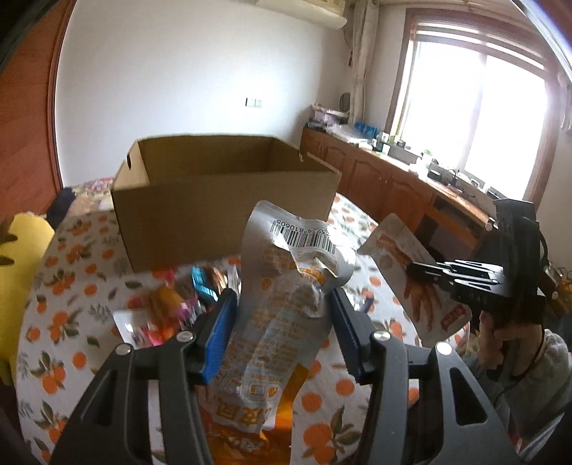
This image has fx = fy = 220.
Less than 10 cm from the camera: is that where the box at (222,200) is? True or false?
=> false
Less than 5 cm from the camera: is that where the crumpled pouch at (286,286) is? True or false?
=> false
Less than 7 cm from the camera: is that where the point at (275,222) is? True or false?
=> false
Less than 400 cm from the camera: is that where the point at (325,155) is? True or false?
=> true
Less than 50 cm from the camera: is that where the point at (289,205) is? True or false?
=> true
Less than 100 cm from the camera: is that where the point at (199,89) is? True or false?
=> false
